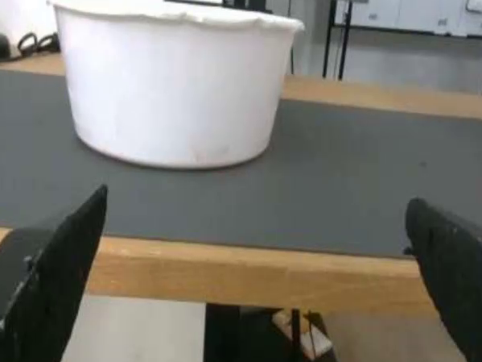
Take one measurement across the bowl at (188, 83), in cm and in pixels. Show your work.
True span ≈ 18.8 cm
Edge pixels: (65, 71), (282, 93)
Apparent span = √((282 - 65)² + (93 - 71)²) = 218 px
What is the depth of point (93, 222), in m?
0.119
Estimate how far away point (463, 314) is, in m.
0.099
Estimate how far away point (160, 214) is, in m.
0.268
